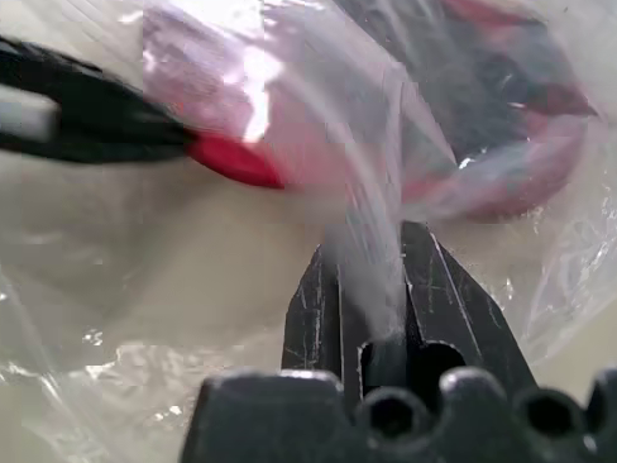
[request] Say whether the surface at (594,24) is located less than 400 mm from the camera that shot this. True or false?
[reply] True
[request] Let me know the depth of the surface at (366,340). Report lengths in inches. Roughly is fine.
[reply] ~3 in
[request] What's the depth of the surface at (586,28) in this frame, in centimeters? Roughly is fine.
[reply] ~29 cm
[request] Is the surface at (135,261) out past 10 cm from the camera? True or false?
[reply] True
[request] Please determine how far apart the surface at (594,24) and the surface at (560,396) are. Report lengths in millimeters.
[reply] ~303 mm
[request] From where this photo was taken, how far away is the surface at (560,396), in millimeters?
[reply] ~61 mm
